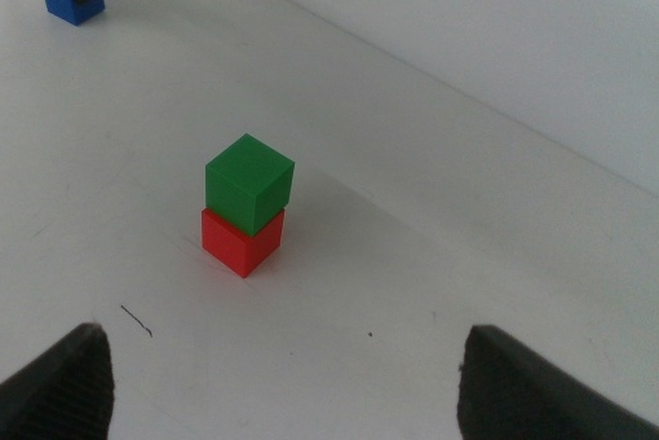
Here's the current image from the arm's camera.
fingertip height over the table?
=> 304mm
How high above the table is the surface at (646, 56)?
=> 125mm
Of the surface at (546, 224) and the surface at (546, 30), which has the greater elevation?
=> the surface at (546, 30)
